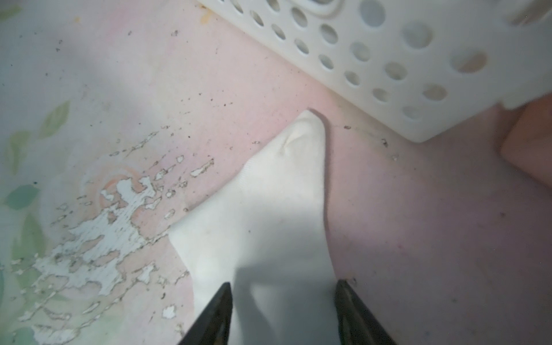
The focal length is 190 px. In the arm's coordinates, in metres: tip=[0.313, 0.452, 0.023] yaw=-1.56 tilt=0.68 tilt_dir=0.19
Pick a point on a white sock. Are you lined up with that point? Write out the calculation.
White sock: at (268, 209)
Spot straight below the gripper: (280, 285)
Offset right in the image ≈ -0.007 m
Offset up in the image ≈ 0.036 m
Image right, in the arm's axes = (cos(yaw), sin(yaw)) = (cos(-1.56), sin(-1.56)) = (0.011, -1.000)
Image up, in the arm's axes = (-sin(yaw), cos(yaw)) = (1.000, 0.011)
Move = offset right × image right + offset up × image up = -0.007 × (0.011, -1.000) + 0.036 × (1.000, 0.011) = (0.036, 0.007) m
Goal = tip + move = (0.313, 0.452) + (0.036, 0.007) = (0.349, 0.459) m
Length of the move = √(0.036² + 0.007²) = 0.037 m
Lined up (within 0.02 m)? 0.037 ≥ 0.02, so no
